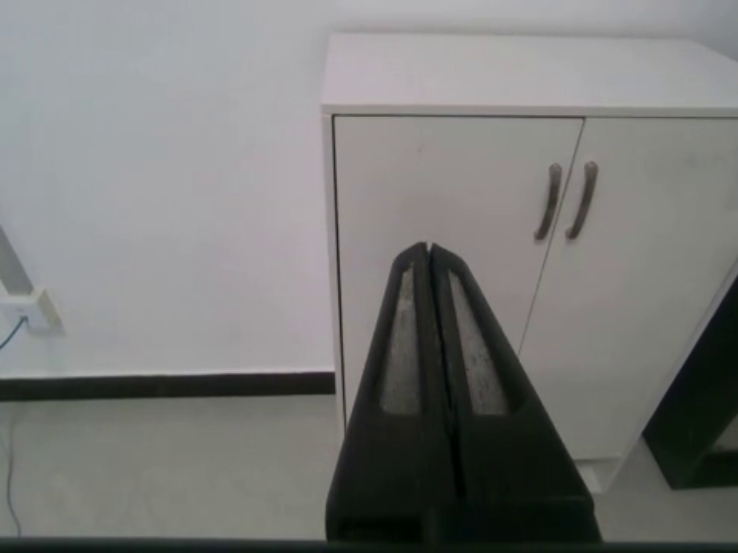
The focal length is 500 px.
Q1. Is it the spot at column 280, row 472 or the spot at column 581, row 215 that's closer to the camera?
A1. the spot at column 581, row 215

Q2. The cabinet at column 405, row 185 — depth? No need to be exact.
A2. 19 inches

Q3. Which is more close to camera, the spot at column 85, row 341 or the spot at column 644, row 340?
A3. the spot at column 644, row 340

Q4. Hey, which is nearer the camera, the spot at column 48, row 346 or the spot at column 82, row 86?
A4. the spot at column 82, row 86

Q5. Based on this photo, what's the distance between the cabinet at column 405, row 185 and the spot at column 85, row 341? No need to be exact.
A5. 30 inches

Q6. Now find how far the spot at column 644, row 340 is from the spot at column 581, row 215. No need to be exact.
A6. 9 inches

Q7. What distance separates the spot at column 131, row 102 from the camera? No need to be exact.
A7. 27 inches

